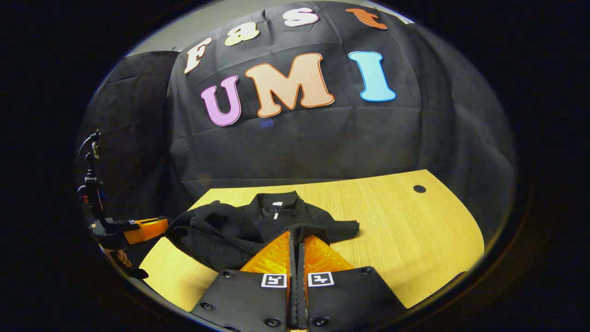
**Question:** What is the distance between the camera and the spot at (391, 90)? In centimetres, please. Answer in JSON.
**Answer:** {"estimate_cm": 41.5}

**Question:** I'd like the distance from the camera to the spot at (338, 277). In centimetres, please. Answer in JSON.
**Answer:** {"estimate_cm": 6.5}

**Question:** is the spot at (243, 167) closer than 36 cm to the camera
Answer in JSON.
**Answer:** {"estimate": false}

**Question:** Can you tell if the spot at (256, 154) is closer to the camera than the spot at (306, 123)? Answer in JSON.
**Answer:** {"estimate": false}

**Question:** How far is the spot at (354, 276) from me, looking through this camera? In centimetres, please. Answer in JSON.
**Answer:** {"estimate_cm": 6.3}

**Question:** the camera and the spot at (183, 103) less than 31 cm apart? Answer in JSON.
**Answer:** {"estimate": false}

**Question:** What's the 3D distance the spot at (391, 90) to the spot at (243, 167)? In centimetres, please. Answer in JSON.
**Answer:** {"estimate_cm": 85.1}

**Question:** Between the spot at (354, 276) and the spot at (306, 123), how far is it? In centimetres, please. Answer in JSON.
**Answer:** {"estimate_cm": 64.8}

